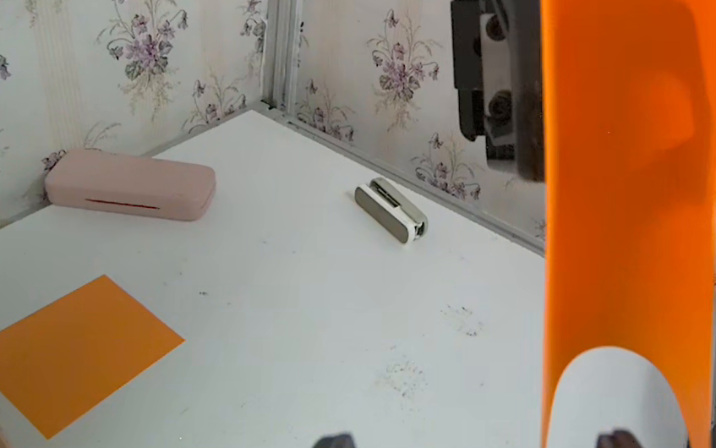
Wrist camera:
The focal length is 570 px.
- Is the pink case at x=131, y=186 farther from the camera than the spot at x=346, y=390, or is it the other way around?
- That would be the pink case at x=131, y=186.
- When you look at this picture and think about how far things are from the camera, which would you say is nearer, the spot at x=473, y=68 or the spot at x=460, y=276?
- Closer: the spot at x=473, y=68
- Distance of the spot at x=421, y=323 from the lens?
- Estimated at 25.1 inches.
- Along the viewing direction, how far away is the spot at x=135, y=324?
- Roughly 24.0 inches from the viewpoint.
